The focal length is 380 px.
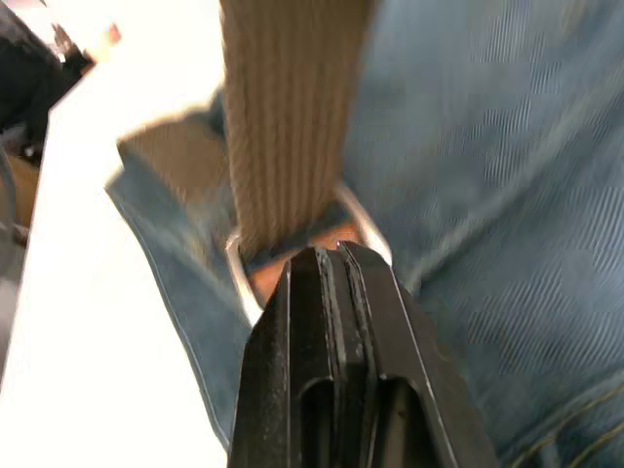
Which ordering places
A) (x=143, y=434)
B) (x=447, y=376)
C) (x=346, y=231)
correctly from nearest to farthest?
1. (x=447, y=376)
2. (x=346, y=231)
3. (x=143, y=434)

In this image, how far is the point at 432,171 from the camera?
133 millimetres

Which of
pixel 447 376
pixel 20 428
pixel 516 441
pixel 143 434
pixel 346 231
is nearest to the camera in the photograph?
pixel 447 376

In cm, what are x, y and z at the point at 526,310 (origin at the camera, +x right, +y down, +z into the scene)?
(5.4, 2.0, 9.6)

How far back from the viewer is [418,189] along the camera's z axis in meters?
0.131

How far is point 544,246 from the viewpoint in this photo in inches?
4.01

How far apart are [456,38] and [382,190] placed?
87 mm

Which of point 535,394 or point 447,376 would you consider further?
point 535,394

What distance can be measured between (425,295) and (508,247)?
27mm

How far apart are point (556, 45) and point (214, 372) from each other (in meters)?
0.170

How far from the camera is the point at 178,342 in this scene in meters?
0.168

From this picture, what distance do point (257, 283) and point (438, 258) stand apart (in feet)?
0.174

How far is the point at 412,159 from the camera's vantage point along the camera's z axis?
5.58 inches

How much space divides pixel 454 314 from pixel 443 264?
15 mm

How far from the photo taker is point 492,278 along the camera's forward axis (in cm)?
10.4

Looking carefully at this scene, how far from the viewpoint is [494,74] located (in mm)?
143

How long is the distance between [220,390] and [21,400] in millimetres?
172

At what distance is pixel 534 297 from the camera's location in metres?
0.096

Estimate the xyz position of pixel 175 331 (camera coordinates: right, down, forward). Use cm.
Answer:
(-6.1, 4.6, 17.3)

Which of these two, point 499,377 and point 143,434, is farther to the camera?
point 143,434

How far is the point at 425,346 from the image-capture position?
0.061 m

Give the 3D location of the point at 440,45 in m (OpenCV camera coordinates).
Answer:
(0.059, -0.086, 0.175)
